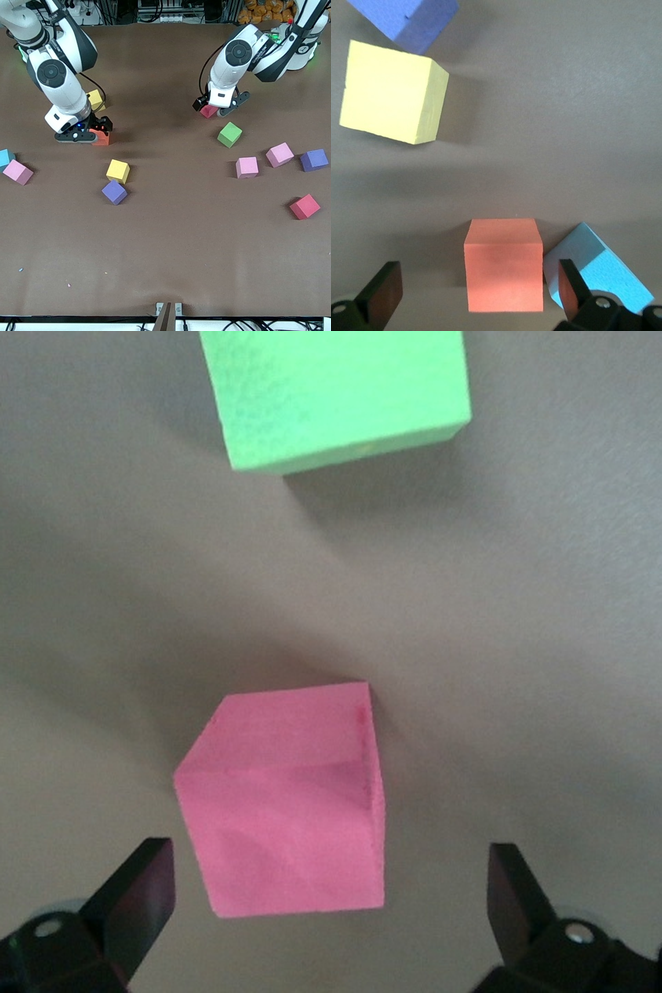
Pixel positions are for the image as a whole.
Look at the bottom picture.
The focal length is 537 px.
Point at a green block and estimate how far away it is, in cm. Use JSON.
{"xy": [336, 394], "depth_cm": 12.3}
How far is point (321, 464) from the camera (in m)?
0.169
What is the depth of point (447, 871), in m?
0.246
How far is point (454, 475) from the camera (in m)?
0.185
